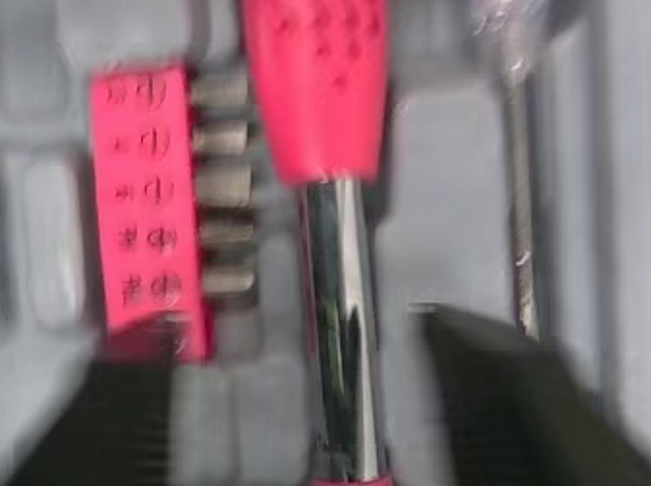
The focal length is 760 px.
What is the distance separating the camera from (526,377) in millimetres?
76

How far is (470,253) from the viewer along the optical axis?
0.398 ft

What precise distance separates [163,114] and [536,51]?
58 mm

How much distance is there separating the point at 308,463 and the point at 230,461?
1.3 cm

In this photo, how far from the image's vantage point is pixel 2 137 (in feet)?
0.412

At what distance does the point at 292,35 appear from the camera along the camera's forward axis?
0.109m

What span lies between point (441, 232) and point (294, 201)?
23mm

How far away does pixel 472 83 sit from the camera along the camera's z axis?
4.77 inches

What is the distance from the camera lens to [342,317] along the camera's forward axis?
103 mm

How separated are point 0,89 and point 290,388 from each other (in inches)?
2.80

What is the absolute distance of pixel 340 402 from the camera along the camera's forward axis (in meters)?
0.102

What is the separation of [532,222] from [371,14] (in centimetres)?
4.0

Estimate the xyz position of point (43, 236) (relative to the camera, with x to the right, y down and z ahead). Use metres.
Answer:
(-0.048, -0.001, 0.123)

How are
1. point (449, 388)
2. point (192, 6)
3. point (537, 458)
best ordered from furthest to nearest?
point (192, 6) > point (449, 388) > point (537, 458)

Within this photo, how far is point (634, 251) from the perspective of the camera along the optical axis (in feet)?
0.394

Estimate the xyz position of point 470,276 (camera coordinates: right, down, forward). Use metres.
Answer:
(0.022, 0.005, 0.121)

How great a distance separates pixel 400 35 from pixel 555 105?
0.026 metres

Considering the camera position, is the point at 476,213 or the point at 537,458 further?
the point at 476,213

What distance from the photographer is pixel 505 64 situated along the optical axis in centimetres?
12.1

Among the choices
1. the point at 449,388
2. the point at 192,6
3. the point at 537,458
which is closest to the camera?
the point at 537,458

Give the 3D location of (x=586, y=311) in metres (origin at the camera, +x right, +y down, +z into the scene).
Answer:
(0.040, 0.011, 0.122)

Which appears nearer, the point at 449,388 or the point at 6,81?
the point at 449,388

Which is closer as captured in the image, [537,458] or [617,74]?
[537,458]
